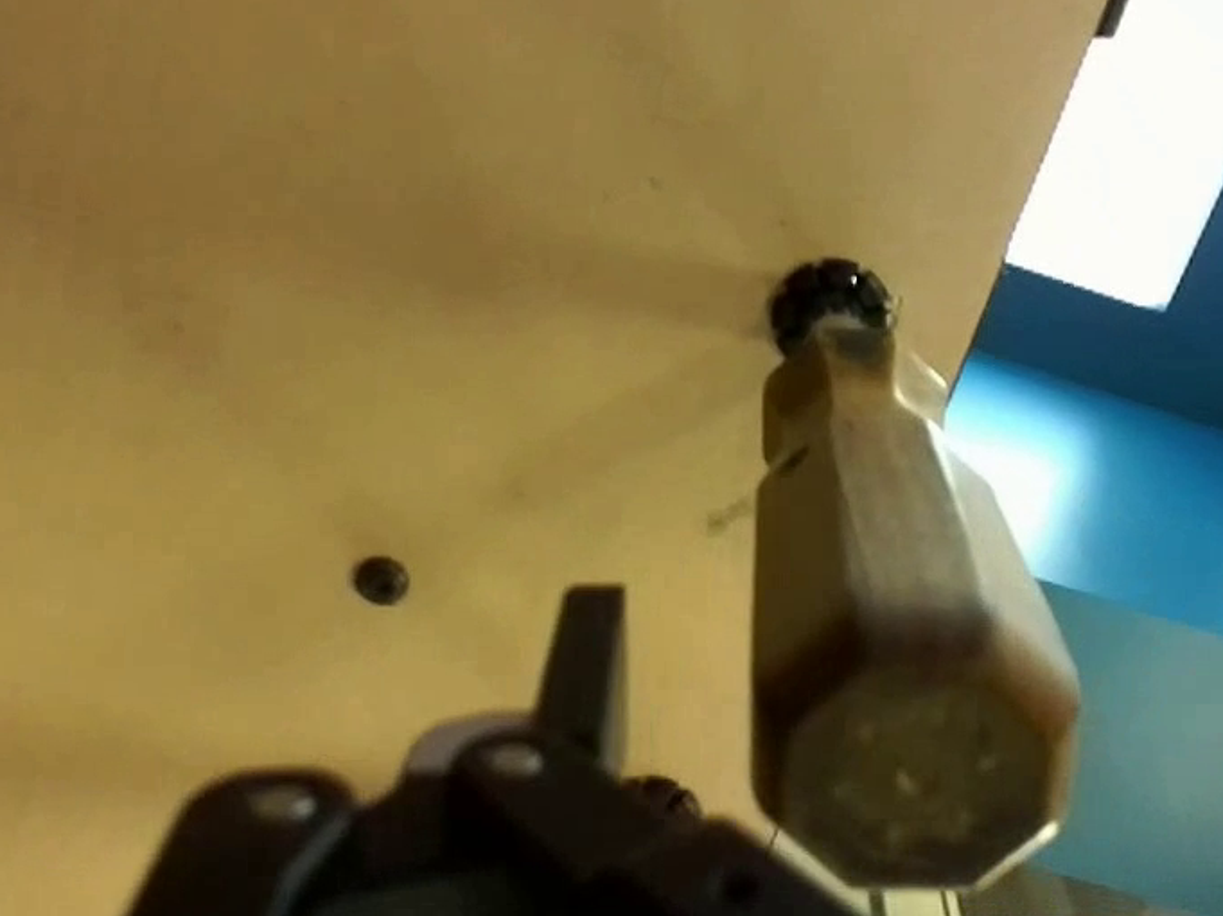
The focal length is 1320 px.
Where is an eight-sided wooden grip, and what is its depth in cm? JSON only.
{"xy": [918, 697], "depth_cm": 12.9}
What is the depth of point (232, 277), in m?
0.32
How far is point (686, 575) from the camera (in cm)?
34.4
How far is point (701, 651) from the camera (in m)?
0.35
